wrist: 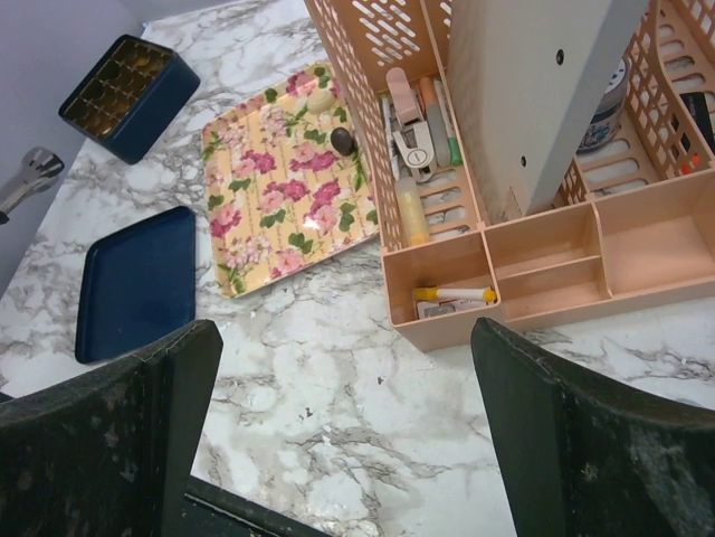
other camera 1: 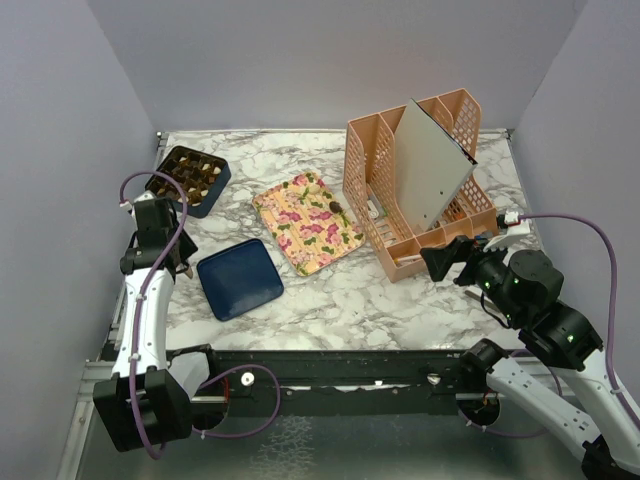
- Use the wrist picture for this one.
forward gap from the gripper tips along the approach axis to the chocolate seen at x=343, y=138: 14.7 in
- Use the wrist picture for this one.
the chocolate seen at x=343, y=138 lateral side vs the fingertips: left
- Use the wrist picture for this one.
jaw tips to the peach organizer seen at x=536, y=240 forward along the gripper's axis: 6.7 in
